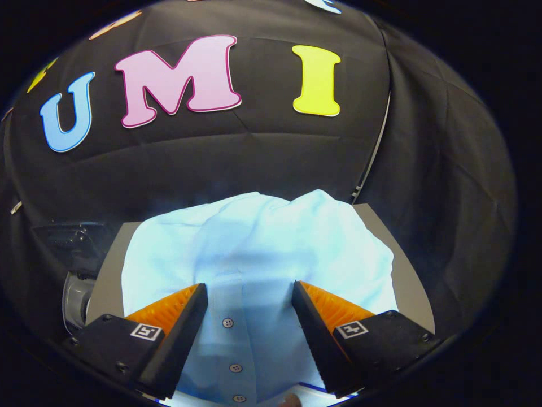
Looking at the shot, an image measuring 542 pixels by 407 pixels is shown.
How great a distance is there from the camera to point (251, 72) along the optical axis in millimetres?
359

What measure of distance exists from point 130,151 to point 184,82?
27.4cm

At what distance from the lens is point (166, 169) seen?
47.7 centimetres

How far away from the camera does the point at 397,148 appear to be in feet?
1.701

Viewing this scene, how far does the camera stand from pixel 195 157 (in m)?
0.481

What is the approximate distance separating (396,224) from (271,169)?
1.716 ft

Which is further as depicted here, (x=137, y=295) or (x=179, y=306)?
(x=137, y=295)

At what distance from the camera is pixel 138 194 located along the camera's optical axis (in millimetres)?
496

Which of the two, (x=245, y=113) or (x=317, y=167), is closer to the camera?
(x=245, y=113)

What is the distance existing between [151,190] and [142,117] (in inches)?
10.62

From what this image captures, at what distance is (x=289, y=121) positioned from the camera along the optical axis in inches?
18.68

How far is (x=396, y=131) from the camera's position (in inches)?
19.57

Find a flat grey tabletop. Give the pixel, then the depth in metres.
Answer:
[108,277], 0.136 metres

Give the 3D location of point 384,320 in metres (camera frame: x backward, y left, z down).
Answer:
(-0.064, -0.063, 0.069)

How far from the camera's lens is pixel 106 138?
348mm

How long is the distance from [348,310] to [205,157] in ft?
1.688

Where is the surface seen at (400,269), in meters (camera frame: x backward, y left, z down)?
(-0.153, -0.144, 0.079)

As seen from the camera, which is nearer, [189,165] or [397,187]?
[189,165]
